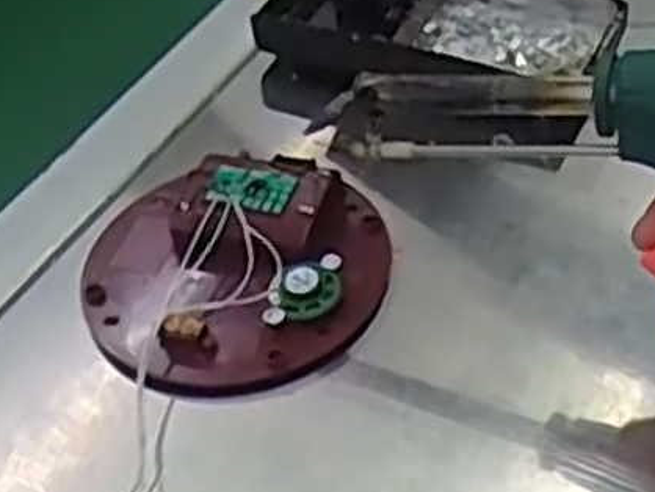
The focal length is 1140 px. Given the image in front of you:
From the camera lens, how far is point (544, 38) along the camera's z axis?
0.55m

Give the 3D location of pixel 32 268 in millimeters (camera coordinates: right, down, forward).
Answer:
(-123, 10, 487)

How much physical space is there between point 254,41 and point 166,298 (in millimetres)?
172

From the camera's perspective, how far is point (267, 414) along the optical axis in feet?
1.38

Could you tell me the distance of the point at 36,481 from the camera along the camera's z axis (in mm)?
406

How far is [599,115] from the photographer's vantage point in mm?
365

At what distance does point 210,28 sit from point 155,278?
0.15m

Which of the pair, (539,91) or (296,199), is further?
(296,199)

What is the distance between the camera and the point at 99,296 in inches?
18.21

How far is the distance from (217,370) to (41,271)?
0.334 feet

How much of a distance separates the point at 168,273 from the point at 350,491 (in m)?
0.13

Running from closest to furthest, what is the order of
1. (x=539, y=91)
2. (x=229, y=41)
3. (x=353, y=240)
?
1. (x=539, y=91)
2. (x=353, y=240)
3. (x=229, y=41)

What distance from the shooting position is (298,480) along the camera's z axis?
39.7cm

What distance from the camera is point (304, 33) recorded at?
0.55 metres

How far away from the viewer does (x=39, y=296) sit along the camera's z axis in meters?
0.47

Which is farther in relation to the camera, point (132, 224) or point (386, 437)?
point (132, 224)

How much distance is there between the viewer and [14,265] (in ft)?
1.60

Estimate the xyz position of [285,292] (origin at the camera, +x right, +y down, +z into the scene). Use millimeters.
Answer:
(-16, 18, 441)

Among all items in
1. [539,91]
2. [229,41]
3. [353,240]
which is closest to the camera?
[539,91]

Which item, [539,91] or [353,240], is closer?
[539,91]

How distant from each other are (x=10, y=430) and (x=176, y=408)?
60 mm

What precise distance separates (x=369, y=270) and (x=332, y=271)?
17mm

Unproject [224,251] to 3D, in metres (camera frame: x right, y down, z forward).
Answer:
(-0.041, 0.002, 0.468)
